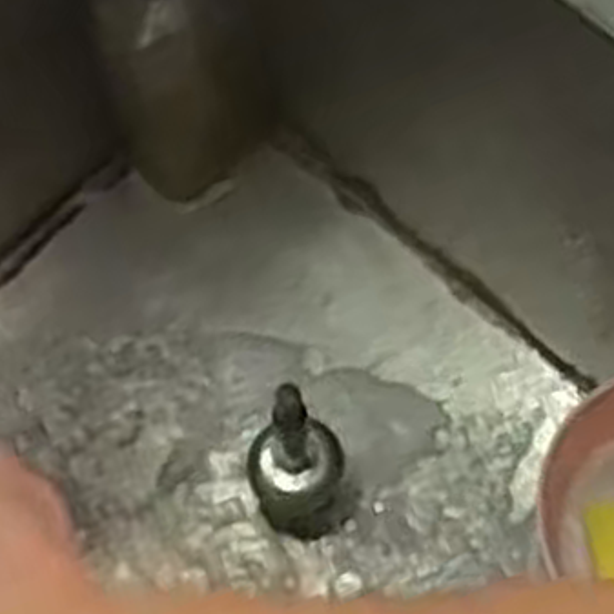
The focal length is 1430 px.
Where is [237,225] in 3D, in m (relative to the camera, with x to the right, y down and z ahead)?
(-0.047, -0.057, 0.997)

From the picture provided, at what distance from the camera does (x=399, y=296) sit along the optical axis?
3.113ft

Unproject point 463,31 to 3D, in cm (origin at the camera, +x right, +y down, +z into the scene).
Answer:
(10.1, -17.9, 91.5)

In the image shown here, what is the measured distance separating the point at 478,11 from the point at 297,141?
16.3 centimetres

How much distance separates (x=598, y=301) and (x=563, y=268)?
0.106ft

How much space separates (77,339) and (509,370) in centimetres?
28.7

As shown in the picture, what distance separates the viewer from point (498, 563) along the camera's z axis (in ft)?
2.950

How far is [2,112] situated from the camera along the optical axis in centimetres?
101.4

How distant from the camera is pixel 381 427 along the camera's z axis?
3.070 ft

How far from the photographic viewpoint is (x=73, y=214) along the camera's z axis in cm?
100.0

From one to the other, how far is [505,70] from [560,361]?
195 mm

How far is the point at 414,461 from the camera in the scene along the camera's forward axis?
0.929 meters

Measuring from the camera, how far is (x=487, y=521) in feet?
2.985

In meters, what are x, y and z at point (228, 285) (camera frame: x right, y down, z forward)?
(-0.053, -0.015, 0.985)

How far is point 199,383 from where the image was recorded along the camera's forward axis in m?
0.947

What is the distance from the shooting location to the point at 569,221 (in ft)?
3.132

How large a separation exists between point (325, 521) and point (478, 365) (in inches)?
5.68

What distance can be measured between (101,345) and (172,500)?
0.367 feet
